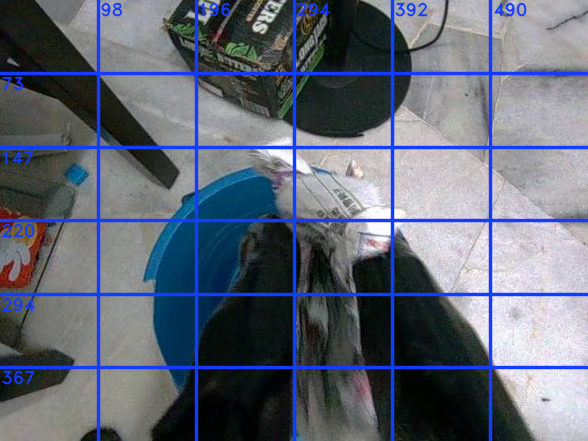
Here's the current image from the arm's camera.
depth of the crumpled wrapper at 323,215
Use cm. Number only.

7.8

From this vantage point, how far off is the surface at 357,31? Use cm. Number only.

68.6

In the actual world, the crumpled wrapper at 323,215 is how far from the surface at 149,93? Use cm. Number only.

69.9

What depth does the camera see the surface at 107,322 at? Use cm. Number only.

59.3

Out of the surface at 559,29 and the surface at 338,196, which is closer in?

surface at 338,196

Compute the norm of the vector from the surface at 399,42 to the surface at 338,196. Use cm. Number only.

71.6

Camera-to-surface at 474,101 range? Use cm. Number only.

68.4

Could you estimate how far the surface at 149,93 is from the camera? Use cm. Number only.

67.9

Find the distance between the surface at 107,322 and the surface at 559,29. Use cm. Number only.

97.7

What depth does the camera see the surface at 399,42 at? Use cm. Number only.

68.7

